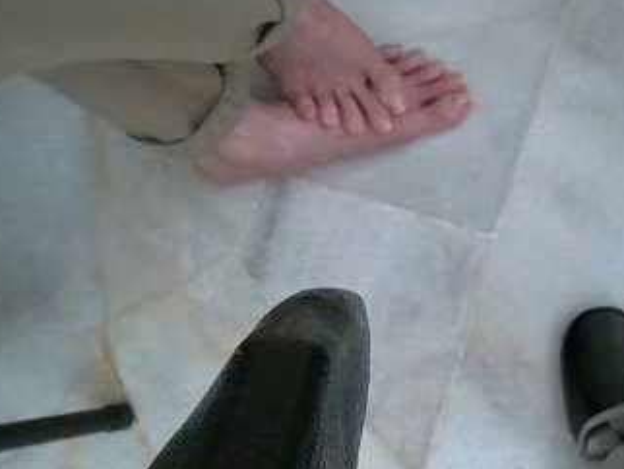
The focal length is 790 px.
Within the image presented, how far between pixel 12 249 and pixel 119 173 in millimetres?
132

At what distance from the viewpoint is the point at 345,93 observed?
2.152 feet

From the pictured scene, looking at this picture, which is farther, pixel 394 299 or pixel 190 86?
pixel 394 299

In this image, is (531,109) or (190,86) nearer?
(190,86)

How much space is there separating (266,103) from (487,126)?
7.32 inches

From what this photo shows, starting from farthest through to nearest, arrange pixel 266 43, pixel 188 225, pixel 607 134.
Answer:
pixel 188 225, pixel 607 134, pixel 266 43

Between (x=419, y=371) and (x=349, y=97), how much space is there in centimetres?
23.4

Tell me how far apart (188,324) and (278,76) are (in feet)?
0.785

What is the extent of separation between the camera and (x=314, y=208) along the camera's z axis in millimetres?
710

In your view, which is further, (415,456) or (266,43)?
(415,456)

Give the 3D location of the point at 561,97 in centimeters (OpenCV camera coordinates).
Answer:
(21.0, -11.6, 65.3)

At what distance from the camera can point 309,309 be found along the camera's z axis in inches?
3.42

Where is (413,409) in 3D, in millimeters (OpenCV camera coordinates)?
(85, 147, 653)

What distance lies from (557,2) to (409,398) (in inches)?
14.29

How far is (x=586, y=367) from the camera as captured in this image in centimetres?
58.3

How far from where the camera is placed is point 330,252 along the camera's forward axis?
70.0cm

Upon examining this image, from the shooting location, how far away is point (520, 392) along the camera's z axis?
626mm

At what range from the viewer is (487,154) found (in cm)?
66.5

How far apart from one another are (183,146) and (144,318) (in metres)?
0.221

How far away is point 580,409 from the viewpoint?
1.904ft

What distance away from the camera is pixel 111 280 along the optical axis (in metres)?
0.773

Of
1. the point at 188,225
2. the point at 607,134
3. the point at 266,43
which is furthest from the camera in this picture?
the point at 188,225

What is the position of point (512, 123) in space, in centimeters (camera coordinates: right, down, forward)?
(17.0, -9.5, 66.2)
